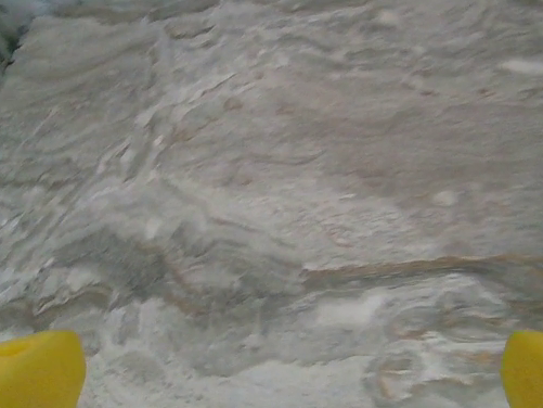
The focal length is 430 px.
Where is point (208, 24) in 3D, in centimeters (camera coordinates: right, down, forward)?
(-5.7, -16.4, 38.7)

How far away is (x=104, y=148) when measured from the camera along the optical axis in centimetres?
33.0

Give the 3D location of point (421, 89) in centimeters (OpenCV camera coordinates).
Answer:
(10.0, -7.6, 27.8)

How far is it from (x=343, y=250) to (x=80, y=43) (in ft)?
1.163

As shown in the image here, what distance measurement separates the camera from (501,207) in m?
0.220

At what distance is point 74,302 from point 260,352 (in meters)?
0.123

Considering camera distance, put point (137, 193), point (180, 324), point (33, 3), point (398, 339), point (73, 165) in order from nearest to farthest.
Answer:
point (398, 339) < point (180, 324) < point (137, 193) < point (73, 165) < point (33, 3)

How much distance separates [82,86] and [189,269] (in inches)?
9.10

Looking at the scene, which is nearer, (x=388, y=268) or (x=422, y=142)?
(x=388, y=268)

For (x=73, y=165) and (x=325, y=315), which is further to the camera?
(x=73, y=165)

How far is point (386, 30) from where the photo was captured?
31.9 centimetres

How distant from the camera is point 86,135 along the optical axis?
34.5cm

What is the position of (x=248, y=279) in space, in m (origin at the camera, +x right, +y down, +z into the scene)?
(-0.012, 0.042, 0.237)

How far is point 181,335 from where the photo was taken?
229 mm

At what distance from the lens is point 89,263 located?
0.272 metres

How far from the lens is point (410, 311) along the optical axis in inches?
8.05

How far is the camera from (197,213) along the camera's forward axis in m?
0.271

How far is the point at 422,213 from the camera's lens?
0.230 m

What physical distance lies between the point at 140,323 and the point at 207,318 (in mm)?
40

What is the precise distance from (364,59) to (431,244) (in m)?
0.156

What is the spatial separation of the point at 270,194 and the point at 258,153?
0.118 ft

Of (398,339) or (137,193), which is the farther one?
(137,193)

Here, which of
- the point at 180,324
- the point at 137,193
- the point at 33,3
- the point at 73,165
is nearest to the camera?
the point at 180,324
